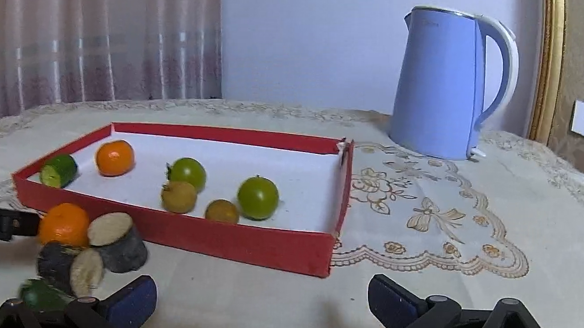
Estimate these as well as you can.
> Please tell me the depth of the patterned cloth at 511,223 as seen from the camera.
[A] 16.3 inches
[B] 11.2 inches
B
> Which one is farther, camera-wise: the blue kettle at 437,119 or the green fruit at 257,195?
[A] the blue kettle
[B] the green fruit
A
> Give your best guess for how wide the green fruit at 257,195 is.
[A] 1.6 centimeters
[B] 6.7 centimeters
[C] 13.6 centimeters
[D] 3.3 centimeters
D
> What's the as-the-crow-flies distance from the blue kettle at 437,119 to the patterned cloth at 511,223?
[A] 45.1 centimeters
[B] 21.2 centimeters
B
